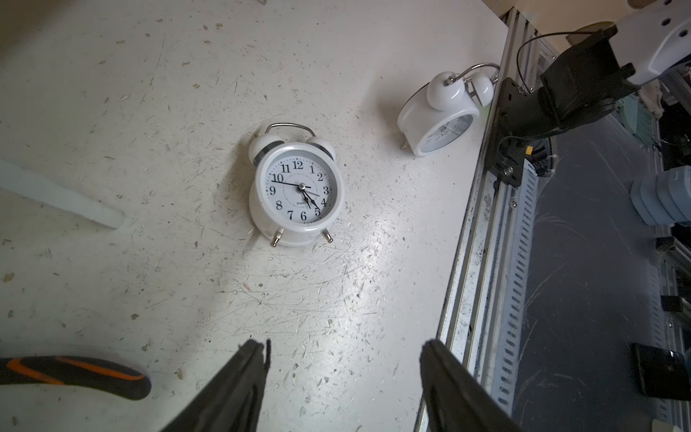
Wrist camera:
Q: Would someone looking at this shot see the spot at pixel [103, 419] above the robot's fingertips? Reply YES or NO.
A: NO.
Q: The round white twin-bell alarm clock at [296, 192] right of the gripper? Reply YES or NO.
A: NO.
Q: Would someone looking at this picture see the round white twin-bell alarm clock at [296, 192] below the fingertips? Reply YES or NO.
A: NO.
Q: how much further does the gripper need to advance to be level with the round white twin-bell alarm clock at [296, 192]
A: 5.5 inches.
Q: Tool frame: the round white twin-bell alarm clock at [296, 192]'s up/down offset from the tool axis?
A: Up by 0.3 inches.
